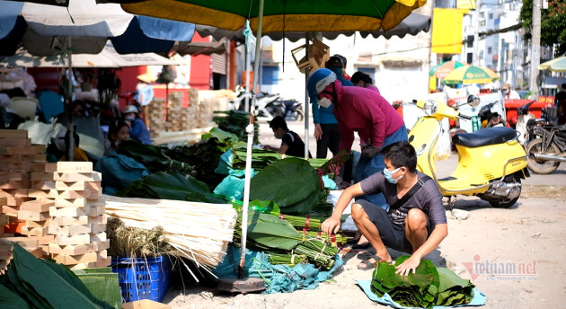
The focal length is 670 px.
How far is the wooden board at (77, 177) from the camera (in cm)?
427.0
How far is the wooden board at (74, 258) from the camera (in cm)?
421.1
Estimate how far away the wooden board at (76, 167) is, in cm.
429.1
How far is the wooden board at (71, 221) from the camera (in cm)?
423.0
